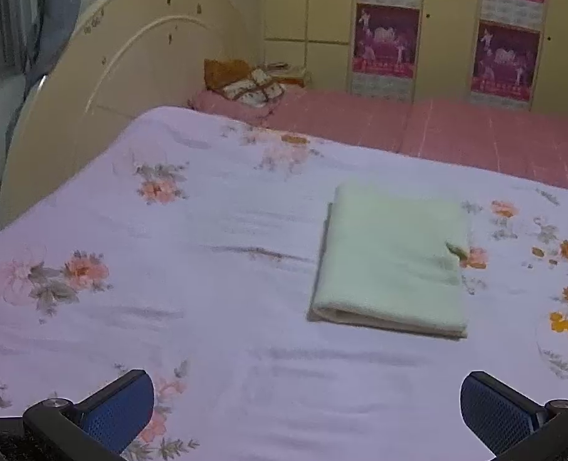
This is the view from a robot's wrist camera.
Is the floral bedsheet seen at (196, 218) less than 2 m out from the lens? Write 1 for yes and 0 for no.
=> 1
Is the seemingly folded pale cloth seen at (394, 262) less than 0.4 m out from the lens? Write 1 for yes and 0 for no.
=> 0
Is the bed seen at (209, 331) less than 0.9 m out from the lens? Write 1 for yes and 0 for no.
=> 1
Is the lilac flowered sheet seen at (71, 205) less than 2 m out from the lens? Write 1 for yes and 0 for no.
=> 1
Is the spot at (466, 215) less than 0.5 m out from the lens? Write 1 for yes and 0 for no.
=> 0
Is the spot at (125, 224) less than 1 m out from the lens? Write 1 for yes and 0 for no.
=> 1
